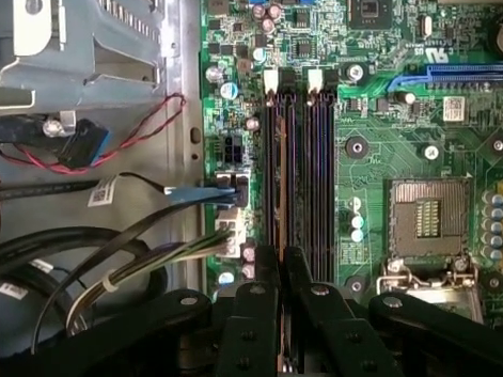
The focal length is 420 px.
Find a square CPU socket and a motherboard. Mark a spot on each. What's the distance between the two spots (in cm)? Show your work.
Square CPU socket: pixel (427, 209), depth: about 22.2 cm
Motherboard: pixel (394, 76), depth: about 21.8 cm
Difference in the image plane: about 7.3 cm
Depth difference = 22.2 - 21.8 = 0.4 cm
Total distance = sqrt(difference in the image plane^2 + depth difference^2) = sqrt(7.3^2 + 0.4^2) = 7.3 cm
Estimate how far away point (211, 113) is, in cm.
21.8
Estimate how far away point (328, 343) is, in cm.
8.5
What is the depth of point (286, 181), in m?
0.215
